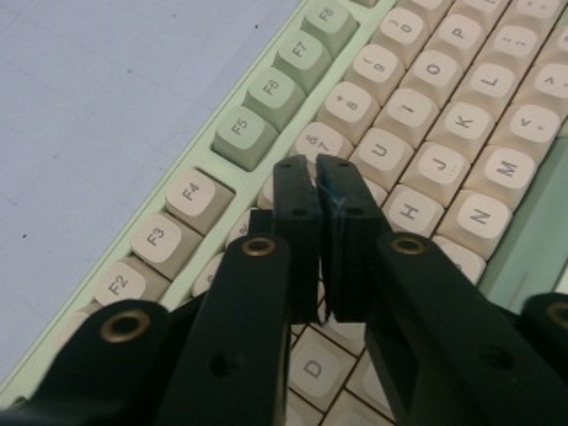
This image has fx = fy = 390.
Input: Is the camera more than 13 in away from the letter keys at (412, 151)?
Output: no
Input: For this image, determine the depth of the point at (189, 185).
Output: 5.2 in
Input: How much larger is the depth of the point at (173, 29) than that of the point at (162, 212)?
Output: 3.3 in
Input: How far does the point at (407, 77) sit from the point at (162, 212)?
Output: 3.9 in
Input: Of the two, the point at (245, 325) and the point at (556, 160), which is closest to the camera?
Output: the point at (245, 325)
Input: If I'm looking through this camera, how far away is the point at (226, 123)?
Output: 5.4 in
